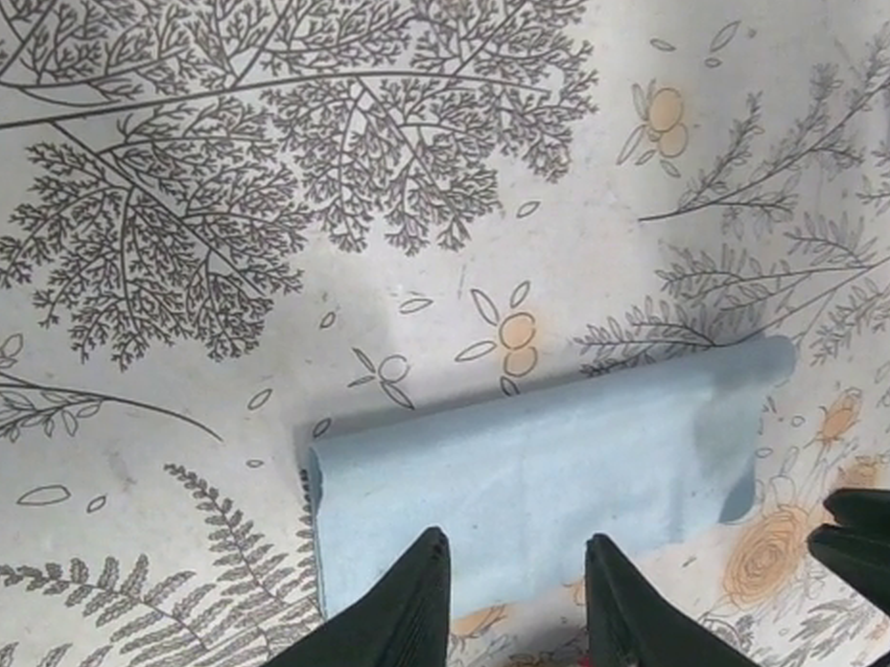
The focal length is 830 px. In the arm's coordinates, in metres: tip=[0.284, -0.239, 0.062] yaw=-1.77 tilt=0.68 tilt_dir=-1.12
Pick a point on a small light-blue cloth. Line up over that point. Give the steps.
Small light-blue cloth: at (608, 455)
Spot straight below the gripper: (400, 434)
Offset right in the picture ~ 0.061 m
Offset up in the picture ~ -0.022 m
Picture right, in the arm's axes = (cos(yaw), sin(yaw)) = (cos(-1.77), sin(-1.77)) = (-0.198, -0.980)
Picture up, in the arm's axes = (-sin(yaw), cos(yaw)) = (0.980, -0.198)
Move = offset right * picture right + offset up * picture up = 0.061 * (-0.198, -0.980) + (-0.022) * (0.980, -0.198) = (-0.034, -0.055) m
Target = tip + move = (0.284, -0.239) + (-0.034, -0.055) = (0.250, -0.294) m
Distance to move = sqrt((-0.034)**2 + (-0.055)**2) = 0.065 m
Already lined up (within 0.02 m)? 0.065 >= 0.02, so no
